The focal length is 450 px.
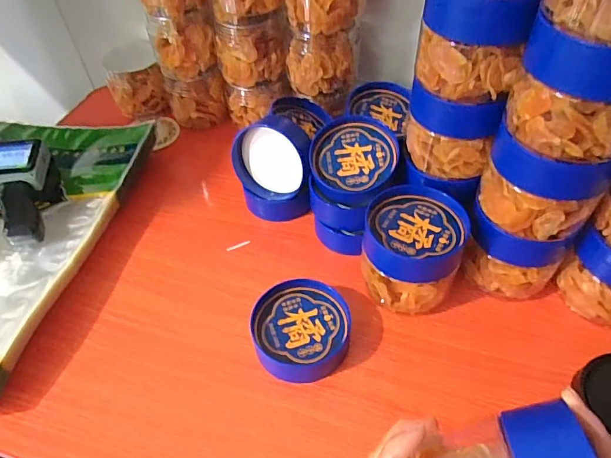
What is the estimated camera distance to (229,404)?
0.40m

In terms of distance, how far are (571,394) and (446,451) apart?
0.248ft

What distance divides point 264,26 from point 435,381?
0.45 m

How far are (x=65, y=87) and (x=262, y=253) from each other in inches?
22.99

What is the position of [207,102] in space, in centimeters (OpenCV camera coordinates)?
(-14.5, -18.8, 66.5)

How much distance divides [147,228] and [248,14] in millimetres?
287

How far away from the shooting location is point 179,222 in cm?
56.9

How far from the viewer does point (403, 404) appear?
0.40 m

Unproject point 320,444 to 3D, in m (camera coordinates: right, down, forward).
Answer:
(0.013, 0.183, 0.380)

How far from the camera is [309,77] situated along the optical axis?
1.823 feet

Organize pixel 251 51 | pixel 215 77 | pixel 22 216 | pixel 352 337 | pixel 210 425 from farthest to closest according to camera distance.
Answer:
1. pixel 215 77
2. pixel 251 51
3. pixel 22 216
4. pixel 352 337
5. pixel 210 425

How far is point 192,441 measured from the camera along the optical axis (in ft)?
1.25

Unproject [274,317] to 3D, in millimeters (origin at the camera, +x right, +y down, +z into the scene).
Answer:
(-31, 86, 438)

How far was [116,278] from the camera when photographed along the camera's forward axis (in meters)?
0.52

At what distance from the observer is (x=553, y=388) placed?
0.40 metres

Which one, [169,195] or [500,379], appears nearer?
[500,379]

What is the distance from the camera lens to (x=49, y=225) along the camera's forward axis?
0.53 meters

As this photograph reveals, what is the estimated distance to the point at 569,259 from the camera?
43.7 centimetres

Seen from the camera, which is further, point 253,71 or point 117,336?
point 253,71

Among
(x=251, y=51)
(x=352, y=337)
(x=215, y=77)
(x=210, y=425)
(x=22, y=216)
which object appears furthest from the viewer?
(x=215, y=77)

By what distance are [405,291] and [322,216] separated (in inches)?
5.18

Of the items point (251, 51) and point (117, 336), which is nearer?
point (117, 336)

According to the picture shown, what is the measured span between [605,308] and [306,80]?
407mm
